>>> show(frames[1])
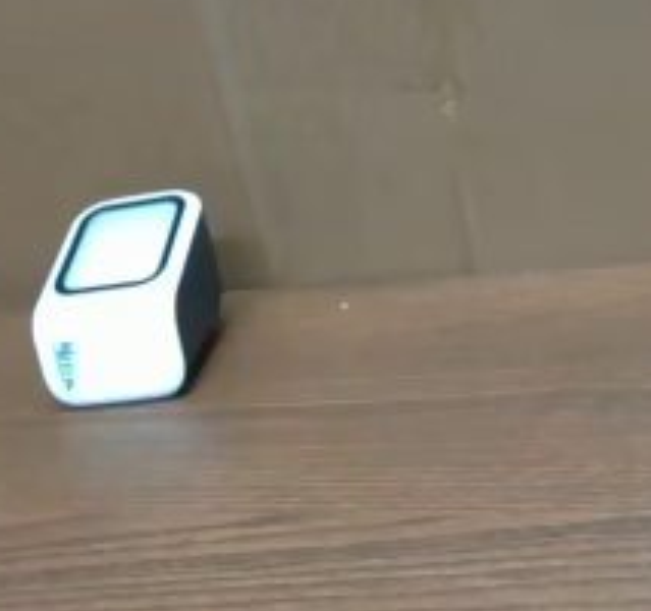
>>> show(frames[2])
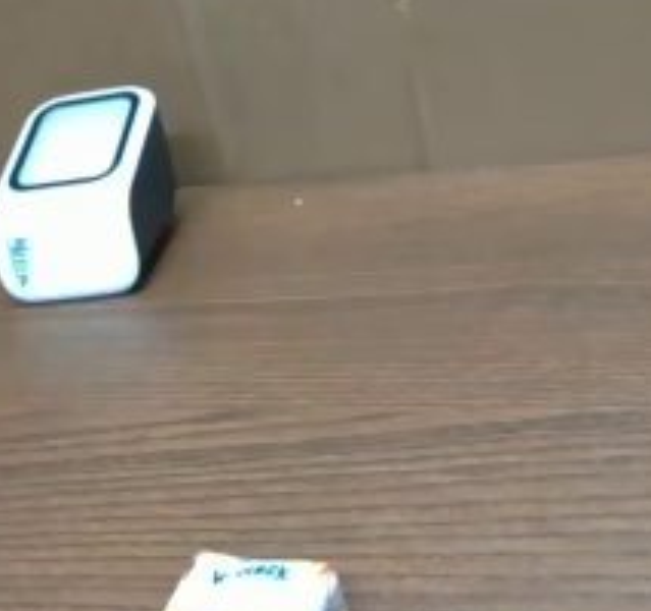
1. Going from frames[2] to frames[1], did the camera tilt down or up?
Up
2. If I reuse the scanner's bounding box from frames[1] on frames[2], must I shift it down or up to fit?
Up
